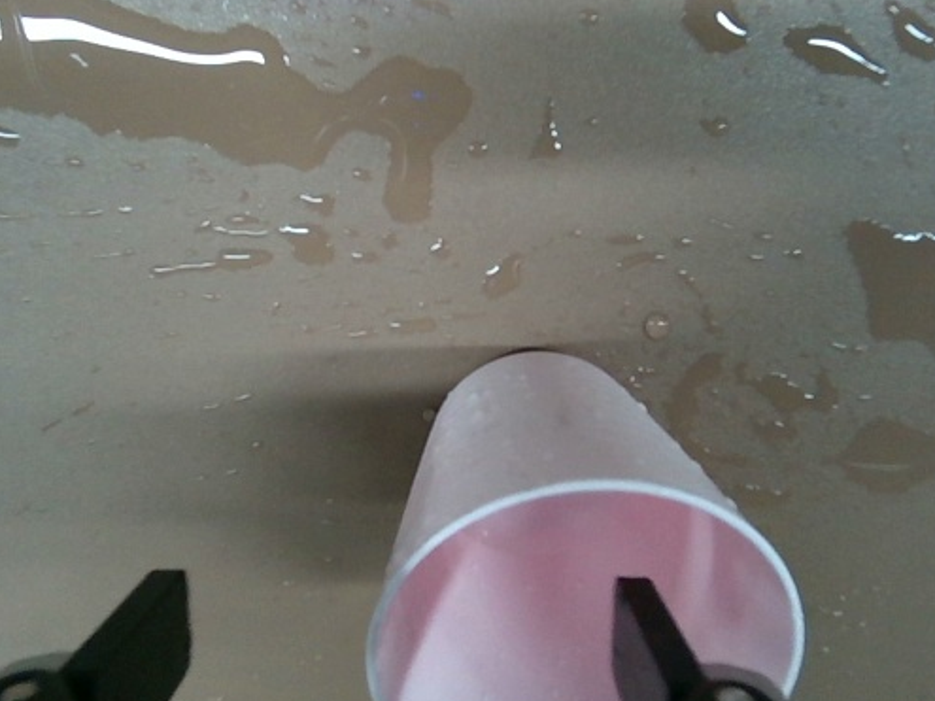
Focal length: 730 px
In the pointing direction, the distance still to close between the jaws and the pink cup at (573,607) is 2.1 cm.
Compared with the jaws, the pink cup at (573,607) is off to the right.
